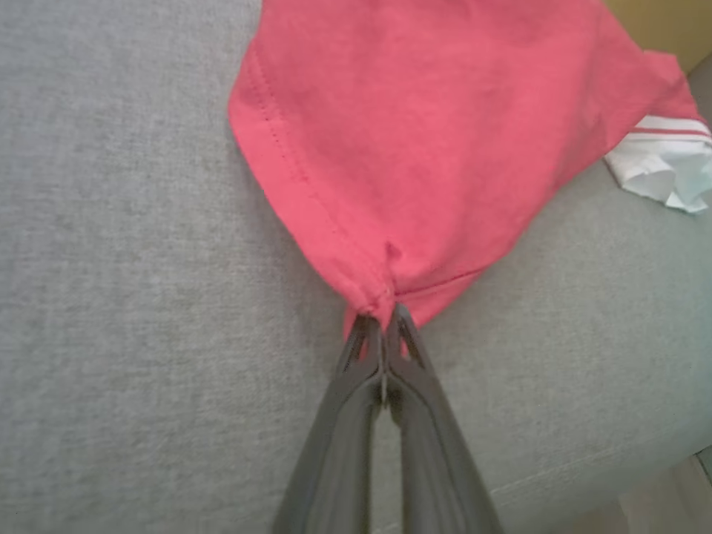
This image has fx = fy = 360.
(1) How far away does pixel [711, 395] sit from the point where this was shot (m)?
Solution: 0.208m
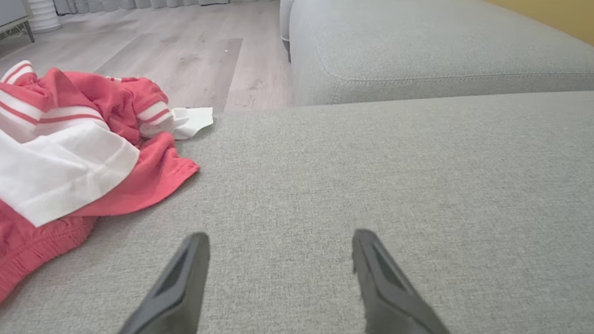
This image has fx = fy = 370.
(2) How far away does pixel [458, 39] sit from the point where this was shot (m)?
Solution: 0.729m
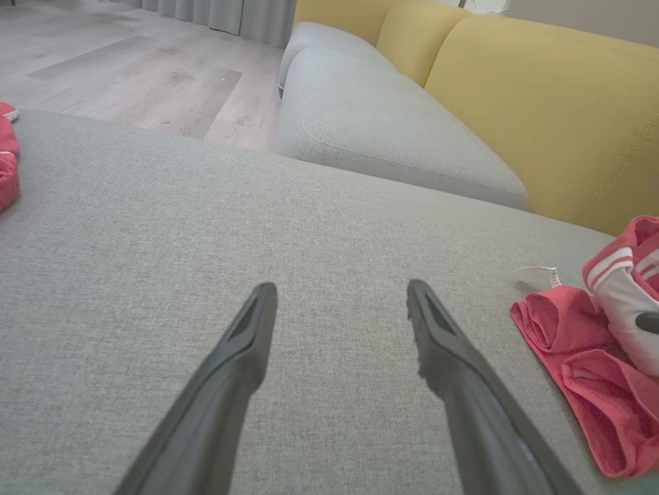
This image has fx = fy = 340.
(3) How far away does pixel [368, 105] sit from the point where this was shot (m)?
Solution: 0.809m
